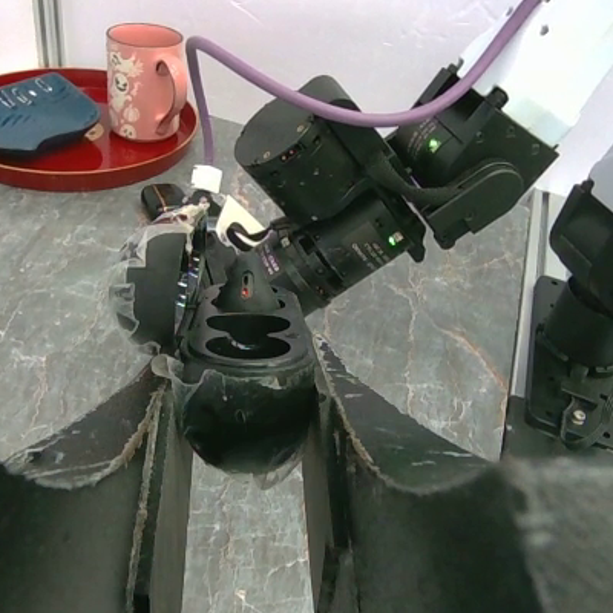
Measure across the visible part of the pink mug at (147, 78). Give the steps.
Real size ≈ 13.6 cm
Opposite edges: (147, 25), (147, 140)
Apparent size = 140 - 25 = 115 px
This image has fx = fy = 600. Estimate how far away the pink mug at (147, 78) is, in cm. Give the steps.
Distance from the camera = focal length * real size / apparent size = 600 * 13.6 / 115 = 71.0 cm
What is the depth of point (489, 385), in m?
0.472
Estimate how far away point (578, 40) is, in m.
0.305
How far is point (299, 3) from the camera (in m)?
0.747
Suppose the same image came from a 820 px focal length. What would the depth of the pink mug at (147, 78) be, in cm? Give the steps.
Distance from the camera = focal length * real size / apparent size = 820 * 13.6 / 115 = 97.0 cm
